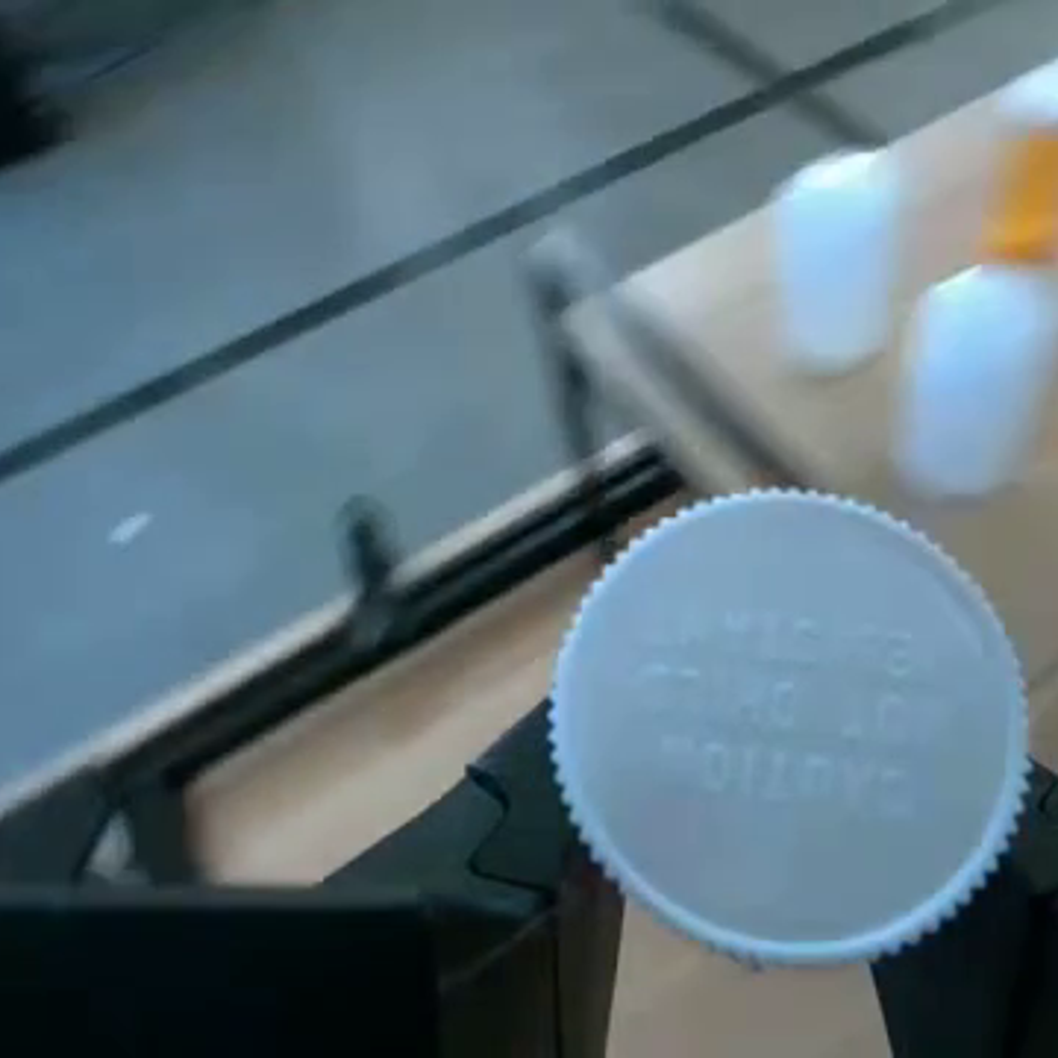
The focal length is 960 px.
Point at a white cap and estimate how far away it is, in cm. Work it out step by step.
Position in the image: (786, 715)
Edges: (553, 727), (1024, 727)
Size in the image = 1024 − 553 = 471 px
Physical size ≈ 3.1 cm
Distance = focal length × physical size / size in the image = 960 × 3.1 / 471 = 6.3 cm
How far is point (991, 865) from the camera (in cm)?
6.2
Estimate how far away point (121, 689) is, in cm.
145.8
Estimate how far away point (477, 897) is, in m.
0.056
